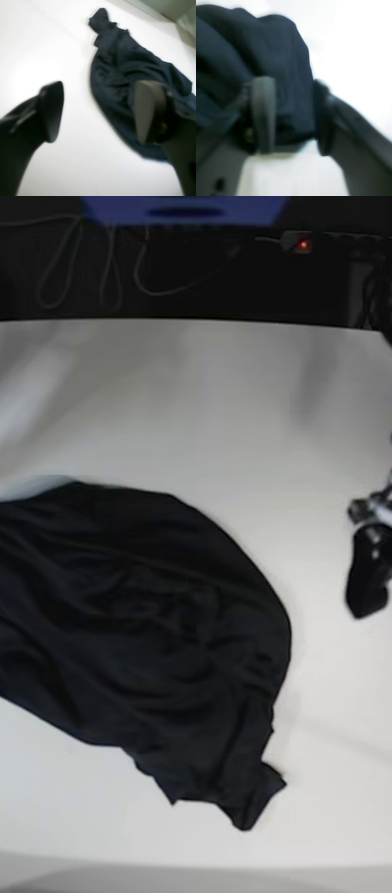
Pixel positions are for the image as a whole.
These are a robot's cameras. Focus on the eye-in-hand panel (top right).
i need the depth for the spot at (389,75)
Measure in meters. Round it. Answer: Estimated at 0.23 m.
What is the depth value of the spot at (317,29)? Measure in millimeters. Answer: 242 mm, roughly.
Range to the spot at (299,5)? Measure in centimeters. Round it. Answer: The camera is 25 cm from the spot at (299,5).
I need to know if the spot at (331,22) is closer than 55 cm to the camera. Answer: Yes.
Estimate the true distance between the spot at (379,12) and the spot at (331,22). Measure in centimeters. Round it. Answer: Around 7 cm, point to point.
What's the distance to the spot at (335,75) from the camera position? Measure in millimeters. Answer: Somewhere near 224 mm.
